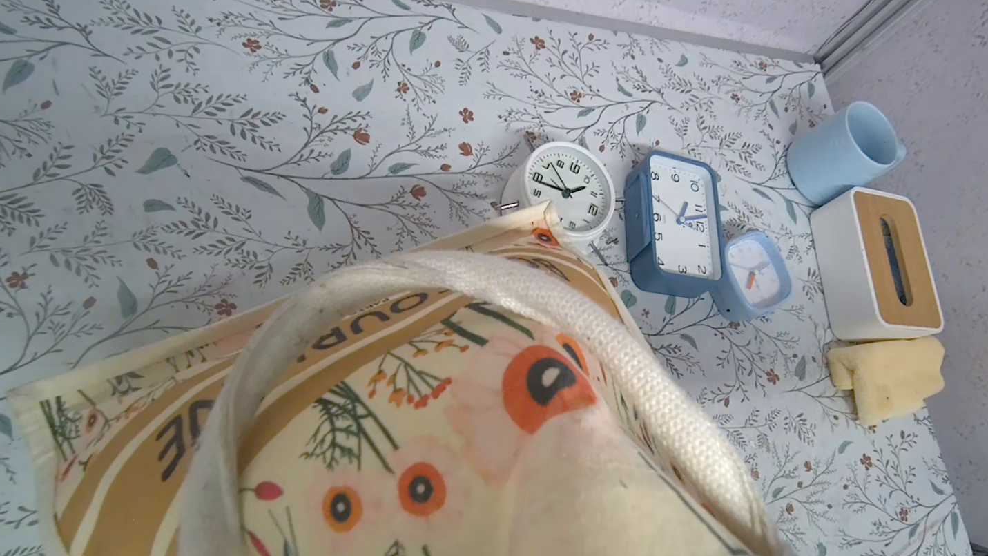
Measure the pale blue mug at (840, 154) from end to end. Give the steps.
True size ≈ 14.3 cm
Opposite edges: (794, 184), (890, 123)
Size in pixels = √((890 - 794)² + (184 - 123)²) = 114 px
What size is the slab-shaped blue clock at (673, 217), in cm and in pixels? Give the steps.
True size ≈ 15.1 cm
Opposite edges: (669, 153), (678, 296)
Size in pixels = √((678 - 669)² + (296 - 153)²) = 143 px
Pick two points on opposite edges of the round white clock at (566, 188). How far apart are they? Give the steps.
True size ≈ 9.8 cm
Opposite edges: (523, 163), (610, 214)
Size in pixels = √((610 - 523)² + (214 - 163)²) = 101 px
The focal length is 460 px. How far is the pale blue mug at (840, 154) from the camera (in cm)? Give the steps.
Distance = focal length × true size / size in pixels = 460 × 14.3 / 114 = 57.7 cm
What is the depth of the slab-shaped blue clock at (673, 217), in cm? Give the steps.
Distance = focal length × true size / size in pixels = 460 × 15.1 / 143 = 48.6 cm
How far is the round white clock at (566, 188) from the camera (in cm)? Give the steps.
Distance = focal length × true size / size in pixels = 460 × 9.8 / 101 = 44.6 cm
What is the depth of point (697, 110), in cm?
59.7
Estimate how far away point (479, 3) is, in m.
0.523
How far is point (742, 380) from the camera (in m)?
0.527
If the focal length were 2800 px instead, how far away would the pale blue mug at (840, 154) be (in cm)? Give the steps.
Distance = focal length × true size / size in pixels = 2800 × 14.3 / 114 = 351.2 cm
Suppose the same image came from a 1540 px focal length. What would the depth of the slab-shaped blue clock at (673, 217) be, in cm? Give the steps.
Distance = focal length × true size / size in pixels = 1540 × 15.1 / 143 = 162.6 cm
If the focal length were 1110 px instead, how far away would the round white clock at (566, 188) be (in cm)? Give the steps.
Distance = focal length × true size / size in pixels = 1110 × 9.8 / 101 = 107.7 cm
